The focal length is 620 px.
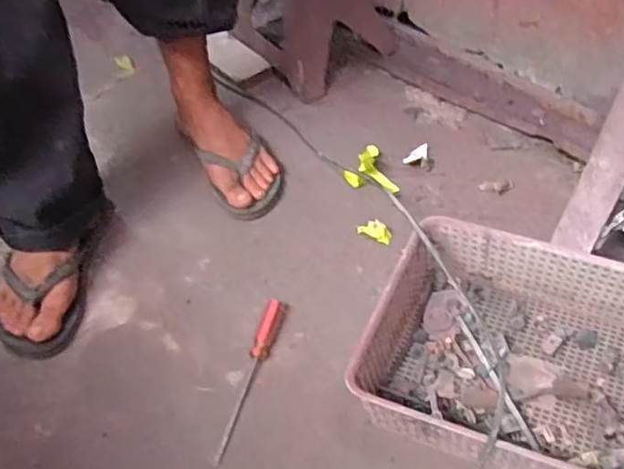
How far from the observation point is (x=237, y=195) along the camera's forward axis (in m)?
0.942

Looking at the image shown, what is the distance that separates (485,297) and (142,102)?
690mm

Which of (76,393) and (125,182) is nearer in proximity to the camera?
(76,393)

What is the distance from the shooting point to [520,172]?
0.939 meters

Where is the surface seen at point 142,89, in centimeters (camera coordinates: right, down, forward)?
(-28.5, -24.6, 116.6)

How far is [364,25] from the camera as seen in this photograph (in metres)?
1.124

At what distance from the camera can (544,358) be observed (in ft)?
2.312

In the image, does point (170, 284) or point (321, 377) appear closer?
point (321, 377)

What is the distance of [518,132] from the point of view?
0.988 metres

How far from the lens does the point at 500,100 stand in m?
1.035

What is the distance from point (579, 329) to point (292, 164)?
51.4cm

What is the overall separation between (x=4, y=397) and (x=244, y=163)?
0.441 meters

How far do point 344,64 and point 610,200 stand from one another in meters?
0.613

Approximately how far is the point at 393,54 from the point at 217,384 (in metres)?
0.687

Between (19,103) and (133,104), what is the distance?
37.4 centimetres

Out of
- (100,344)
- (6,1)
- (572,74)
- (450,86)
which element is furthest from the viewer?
(450,86)

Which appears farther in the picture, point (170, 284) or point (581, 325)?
point (170, 284)

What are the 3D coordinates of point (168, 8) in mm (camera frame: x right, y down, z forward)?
(-175, -284, 861)

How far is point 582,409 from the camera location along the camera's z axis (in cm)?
65.8

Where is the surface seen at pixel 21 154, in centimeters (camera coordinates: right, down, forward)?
(-33.0, -8.8, 79.5)

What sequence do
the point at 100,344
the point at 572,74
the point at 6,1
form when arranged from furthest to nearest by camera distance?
the point at 572,74 → the point at 100,344 → the point at 6,1

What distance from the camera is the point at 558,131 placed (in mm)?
964

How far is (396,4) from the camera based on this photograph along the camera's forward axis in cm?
116.8
